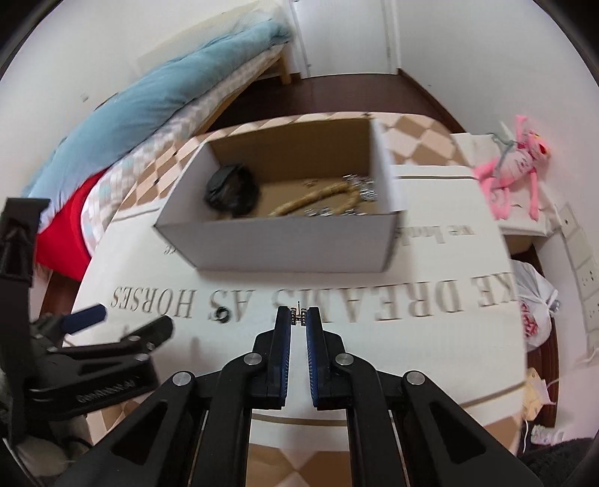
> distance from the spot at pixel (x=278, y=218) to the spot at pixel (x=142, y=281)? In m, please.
0.199
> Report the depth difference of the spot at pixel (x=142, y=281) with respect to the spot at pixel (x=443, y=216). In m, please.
0.034
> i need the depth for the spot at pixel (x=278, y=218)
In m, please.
0.131
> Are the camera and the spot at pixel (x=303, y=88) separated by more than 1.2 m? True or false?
true
